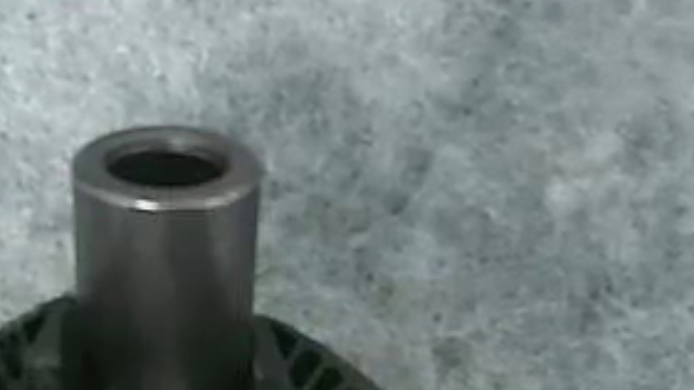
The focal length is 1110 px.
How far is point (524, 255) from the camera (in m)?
0.148
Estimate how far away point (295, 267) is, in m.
0.146
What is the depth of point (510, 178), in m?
0.149
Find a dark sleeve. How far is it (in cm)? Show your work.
Position in the image: (159, 275)
Edge pixels: (82, 312), (253, 312)
Size in pixels = 253 − 82 = 171 px
Actual size ≈ 1.8 cm
Distance from the camera = focal length × actual size ÷ size in pixels = 1110 × 1.8 ÷ 171 = 11.7 cm
